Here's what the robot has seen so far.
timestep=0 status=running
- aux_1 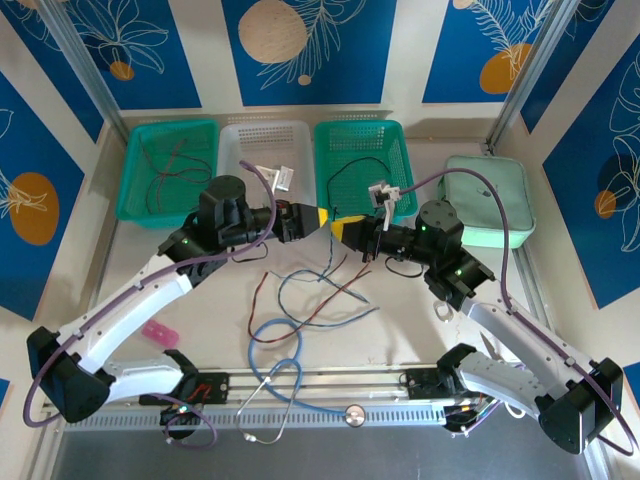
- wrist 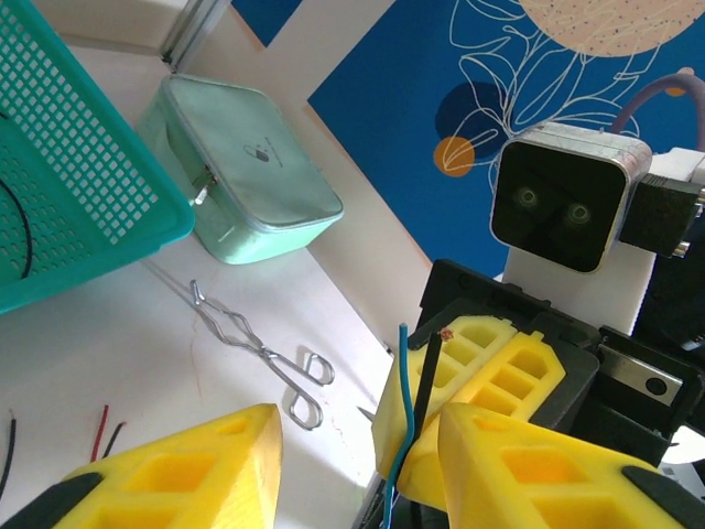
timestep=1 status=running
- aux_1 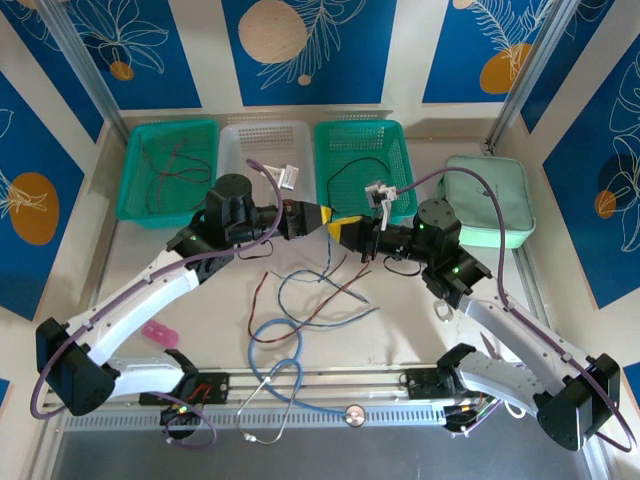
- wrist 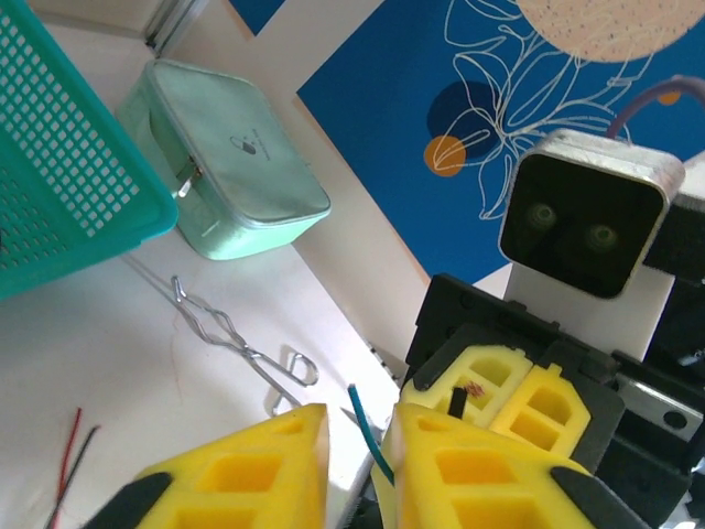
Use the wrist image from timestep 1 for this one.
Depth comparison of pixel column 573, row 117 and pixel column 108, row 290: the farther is pixel column 573, row 117.
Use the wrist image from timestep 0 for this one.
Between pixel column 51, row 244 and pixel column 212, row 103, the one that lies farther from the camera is pixel column 212, row 103.
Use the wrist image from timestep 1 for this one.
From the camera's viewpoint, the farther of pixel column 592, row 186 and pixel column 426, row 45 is pixel column 426, row 45.
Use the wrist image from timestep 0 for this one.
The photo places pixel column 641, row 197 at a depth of 5.2 inches.
